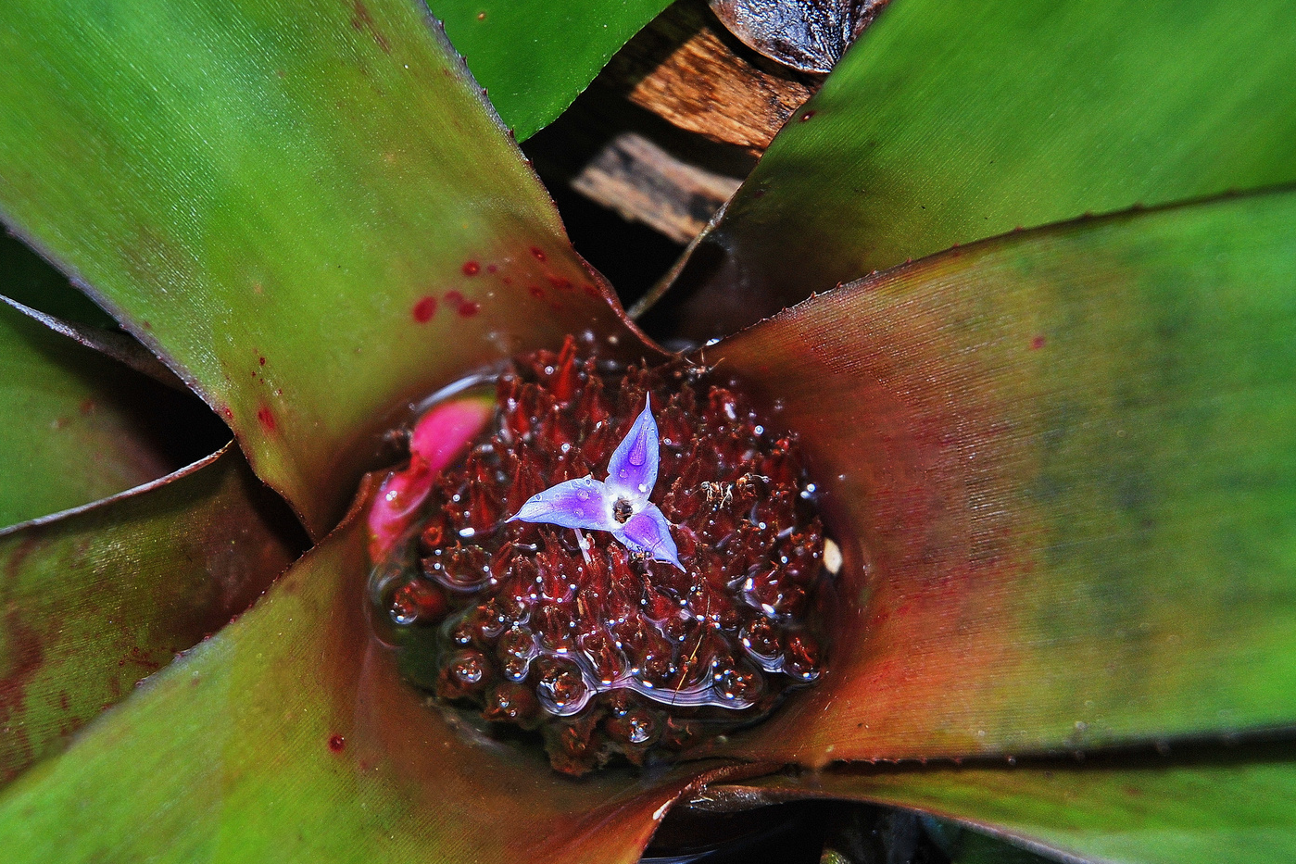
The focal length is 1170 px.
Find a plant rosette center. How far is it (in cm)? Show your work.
Pixel: (603, 557)
Edge pixels: (370, 522), (831, 594)
Apparent size = sqrt((831 - 370)**2 + (594 - 522)**2) = 467 px
Real size ~ 5.8 cm
Distance = focal length * real size / apparent size = 1170 * 5.8 / 467 = 14.5 cm
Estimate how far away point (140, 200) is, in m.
0.116
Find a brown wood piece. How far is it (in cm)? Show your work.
Pixel: (708, 79)
Edge pixels: (623, 49), (794, 108)
Apparent size = sqrt((794 - 623)**2 + (108 - 49)**2) = 181 px
Real size ~ 2.7 cm
Distance = focal length * real size / apparent size = 1170 * 2.7 / 181 = 17.5 cm
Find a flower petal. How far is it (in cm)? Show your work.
Pixel: (572, 506)
Edge pixels: (509, 519), (613, 503)
Apparent size = sqrt((613 - 509)**2 + (519 - 503)**2) = 105 px
Real size ~ 1.1 cm
Distance = focal length * real size / apparent size = 1170 * 1.1 / 105 = 12.3 cm
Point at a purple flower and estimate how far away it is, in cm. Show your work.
Pixel: (615, 496)
Edge pixels: (509, 520), (657, 481)
Apparent size = sqrt((657 - 509)**2 + (520 - 481)**2) = 153 px
Real size ~ 1.5 cm
Distance = focal length * real size / apparent size = 1170 * 1.5 / 153 = 11.5 cm
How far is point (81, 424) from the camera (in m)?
0.149
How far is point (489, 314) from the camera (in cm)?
14.9
